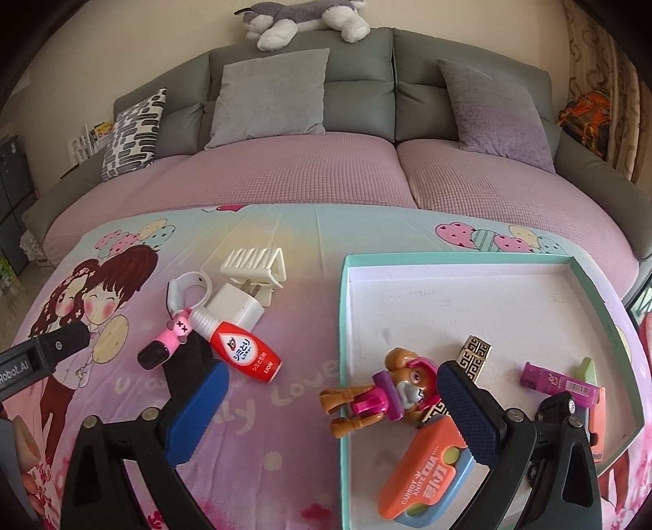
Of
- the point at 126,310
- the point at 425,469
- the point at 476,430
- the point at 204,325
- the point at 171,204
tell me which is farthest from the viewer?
the point at 171,204

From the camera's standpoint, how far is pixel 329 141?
1.961 feet

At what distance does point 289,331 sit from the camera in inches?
7.99

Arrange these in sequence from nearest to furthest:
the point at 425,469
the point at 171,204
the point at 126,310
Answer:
the point at 425,469, the point at 126,310, the point at 171,204

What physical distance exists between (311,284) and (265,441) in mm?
144

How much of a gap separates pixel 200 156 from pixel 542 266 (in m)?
0.853

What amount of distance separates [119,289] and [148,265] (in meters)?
0.053

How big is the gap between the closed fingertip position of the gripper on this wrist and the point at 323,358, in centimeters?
5.9

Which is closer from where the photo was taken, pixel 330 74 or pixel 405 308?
pixel 405 308

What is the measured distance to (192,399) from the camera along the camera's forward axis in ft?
0.241

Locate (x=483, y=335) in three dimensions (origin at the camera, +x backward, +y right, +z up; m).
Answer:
(-0.180, 0.128, -0.040)

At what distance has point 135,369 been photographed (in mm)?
175

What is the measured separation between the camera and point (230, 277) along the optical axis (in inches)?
8.00

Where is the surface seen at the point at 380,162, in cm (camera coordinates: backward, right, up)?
(-49.7, 11.0, 27.6)

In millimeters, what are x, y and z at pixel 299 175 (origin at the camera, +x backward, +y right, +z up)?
(-438, -59, 213)

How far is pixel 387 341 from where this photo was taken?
7.36 inches

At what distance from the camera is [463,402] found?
7.8cm

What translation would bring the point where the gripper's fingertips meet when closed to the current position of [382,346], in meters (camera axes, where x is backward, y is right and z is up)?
(-0.056, 0.038, -0.008)

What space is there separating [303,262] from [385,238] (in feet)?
0.320

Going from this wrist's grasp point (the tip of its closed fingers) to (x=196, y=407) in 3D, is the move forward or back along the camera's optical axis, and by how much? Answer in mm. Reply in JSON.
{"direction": "back", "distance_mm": 55}

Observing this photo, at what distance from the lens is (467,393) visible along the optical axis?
77mm

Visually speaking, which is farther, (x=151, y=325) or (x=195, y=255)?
(x=195, y=255)

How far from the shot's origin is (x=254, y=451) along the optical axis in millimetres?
137

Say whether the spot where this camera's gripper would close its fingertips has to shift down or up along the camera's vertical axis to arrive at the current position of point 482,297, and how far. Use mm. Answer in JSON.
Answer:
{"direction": "up", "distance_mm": 27}

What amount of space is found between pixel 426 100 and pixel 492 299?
80.4 cm

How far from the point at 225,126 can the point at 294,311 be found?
745 millimetres

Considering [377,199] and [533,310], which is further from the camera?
[377,199]
